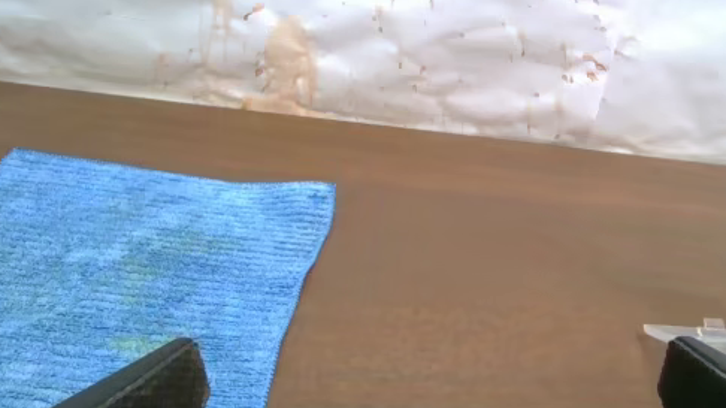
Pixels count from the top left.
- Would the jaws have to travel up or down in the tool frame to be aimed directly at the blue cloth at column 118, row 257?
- down
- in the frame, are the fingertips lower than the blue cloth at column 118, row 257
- yes
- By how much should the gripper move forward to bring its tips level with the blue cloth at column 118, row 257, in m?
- 0.201 m
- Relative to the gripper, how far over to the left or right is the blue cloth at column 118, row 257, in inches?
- left: 9.1 in
